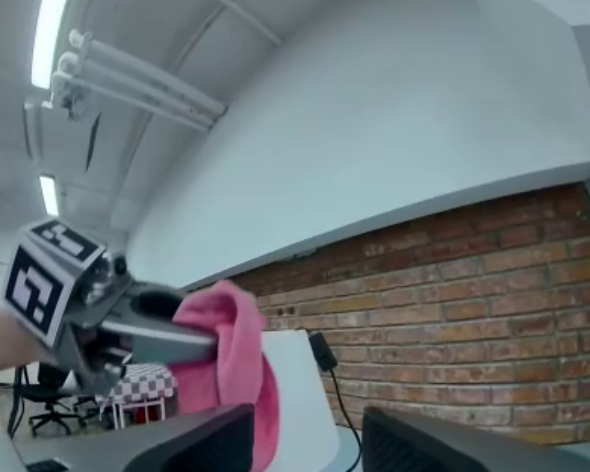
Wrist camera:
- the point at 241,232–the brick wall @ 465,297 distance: 93.9 centimetres
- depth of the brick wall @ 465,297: 50.0 centimetres
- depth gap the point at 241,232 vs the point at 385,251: 38.0 centimetres
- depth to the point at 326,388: 69.2 centimetres
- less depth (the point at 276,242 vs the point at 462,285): the point at 462,285
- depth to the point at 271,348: 23.8 centimetres
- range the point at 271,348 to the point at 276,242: 66.0 centimetres
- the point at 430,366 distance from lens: 49.5 centimetres
